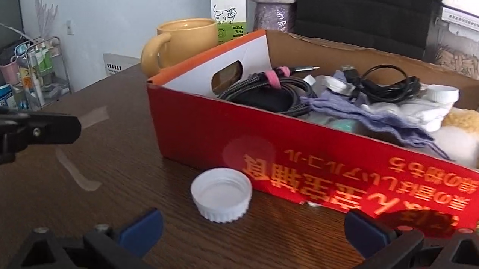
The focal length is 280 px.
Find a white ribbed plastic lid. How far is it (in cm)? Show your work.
Position in the image: (221, 192)
Opposite edges: (197, 207), (249, 181)
Size in the image = √((249 - 197)² + (207 - 181)²) = 58 px
Physical size ≈ 4.1 cm
Depth = focal length × physical size / size in the image = 280 × 4.1 / 58 = 19.8 cm
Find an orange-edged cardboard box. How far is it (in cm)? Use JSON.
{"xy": [292, 159], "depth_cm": 17.5}
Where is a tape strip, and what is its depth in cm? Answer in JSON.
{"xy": [89, 186], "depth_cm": 20.7}
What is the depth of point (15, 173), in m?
0.213
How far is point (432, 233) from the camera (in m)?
0.155
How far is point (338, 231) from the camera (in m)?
0.176
